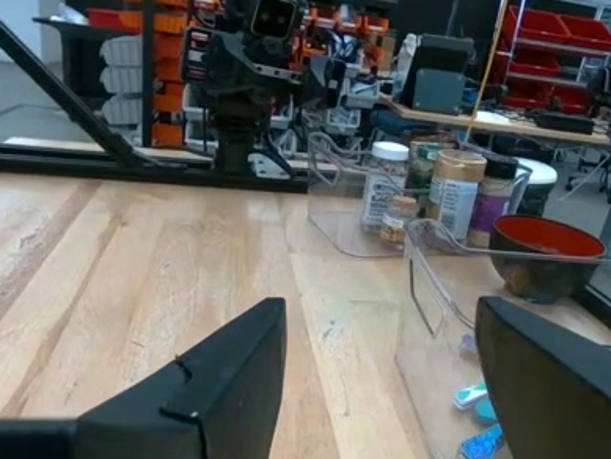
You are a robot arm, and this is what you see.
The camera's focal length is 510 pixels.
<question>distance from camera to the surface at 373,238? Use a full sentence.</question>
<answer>The z-distance from the camera to the surface at 373,238 is 60.5 cm.</answer>
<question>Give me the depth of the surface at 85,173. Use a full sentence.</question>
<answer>The scene depth at the surface at 85,173 is 70.8 cm.</answer>
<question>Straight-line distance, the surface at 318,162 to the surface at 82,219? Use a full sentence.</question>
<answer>The actual distance between the surface at 318,162 and the surface at 82,219 is close to 27.9 cm.</answer>
